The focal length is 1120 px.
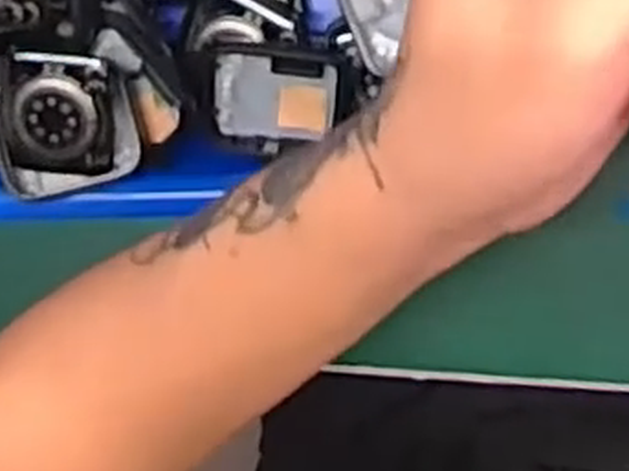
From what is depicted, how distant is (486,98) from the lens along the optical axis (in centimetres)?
23.0

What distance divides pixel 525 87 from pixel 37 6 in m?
0.171

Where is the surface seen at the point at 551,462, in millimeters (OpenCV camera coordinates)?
(97, 94, 458)

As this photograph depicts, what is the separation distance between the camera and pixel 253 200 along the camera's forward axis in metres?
0.287

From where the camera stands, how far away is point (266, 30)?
0.345m

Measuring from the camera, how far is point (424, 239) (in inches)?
10.64

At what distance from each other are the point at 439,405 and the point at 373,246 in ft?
0.738

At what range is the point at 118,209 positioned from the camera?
36.3cm

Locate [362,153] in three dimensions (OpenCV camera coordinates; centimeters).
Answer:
(1.1, -1.9, 26.0)

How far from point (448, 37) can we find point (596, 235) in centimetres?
14.7

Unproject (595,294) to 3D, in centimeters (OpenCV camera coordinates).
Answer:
(9.1, 1.9, 36.0)

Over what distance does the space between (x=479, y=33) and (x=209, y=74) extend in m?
0.133

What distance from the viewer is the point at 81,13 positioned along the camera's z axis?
33.1 cm

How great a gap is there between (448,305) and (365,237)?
96mm

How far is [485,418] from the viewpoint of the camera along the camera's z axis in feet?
1.530

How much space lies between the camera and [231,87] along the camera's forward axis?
13.72 inches

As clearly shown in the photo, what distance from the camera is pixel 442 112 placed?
240mm

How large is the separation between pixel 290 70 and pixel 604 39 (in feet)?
0.464
